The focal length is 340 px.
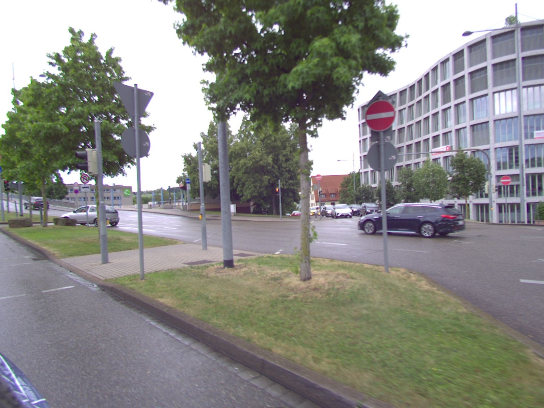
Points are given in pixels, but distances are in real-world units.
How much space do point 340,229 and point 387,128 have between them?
13616mm

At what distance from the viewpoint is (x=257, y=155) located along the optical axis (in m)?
32.2

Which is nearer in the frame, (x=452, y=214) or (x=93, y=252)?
(x=93, y=252)

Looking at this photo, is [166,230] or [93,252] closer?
[93,252]

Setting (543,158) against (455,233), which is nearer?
(455,233)

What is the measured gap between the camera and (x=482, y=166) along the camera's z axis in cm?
2785

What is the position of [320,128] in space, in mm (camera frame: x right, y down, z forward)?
(809, -1226, 5599)

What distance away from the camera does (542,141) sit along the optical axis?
41454 mm

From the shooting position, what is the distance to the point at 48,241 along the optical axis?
13553 millimetres

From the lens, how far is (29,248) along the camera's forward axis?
40.2 ft

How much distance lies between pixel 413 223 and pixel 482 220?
260 cm

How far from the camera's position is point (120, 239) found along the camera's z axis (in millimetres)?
13777

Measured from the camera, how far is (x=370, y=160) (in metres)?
74.0

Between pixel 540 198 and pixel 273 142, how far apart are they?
113 feet

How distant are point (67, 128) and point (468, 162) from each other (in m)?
28.6

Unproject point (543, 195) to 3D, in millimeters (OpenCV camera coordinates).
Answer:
(34265, -1086, 42121)

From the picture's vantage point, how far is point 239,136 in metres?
38.3

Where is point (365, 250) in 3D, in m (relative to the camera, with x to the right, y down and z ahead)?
(3.03, 1.44, 10.90)

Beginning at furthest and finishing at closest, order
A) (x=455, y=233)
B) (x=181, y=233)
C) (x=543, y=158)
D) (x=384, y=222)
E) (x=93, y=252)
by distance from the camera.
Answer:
(x=543, y=158) > (x=181, y=233) > (x=384, y=222) > (x=455, y=233) > (x=93, y=252)

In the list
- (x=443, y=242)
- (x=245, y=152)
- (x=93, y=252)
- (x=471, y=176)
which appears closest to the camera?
(x=93, y=252)

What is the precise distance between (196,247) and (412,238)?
8795 mm

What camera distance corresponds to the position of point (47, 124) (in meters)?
12.2

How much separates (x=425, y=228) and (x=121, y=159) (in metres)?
13.5
